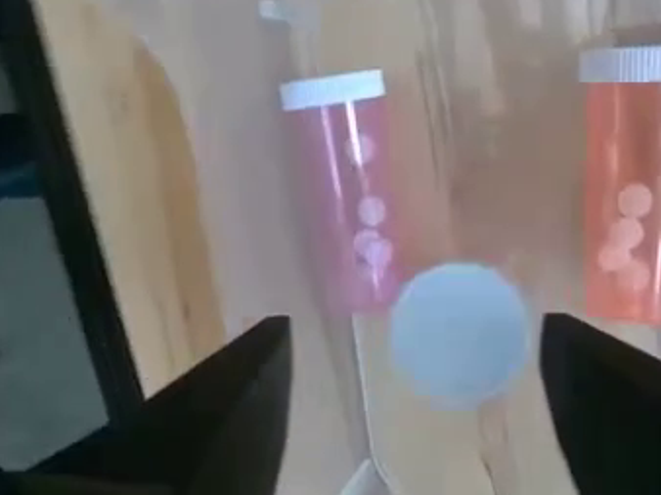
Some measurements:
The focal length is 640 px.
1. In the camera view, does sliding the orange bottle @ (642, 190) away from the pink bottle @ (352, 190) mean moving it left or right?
right
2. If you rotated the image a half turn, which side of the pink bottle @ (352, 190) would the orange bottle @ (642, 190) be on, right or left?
left
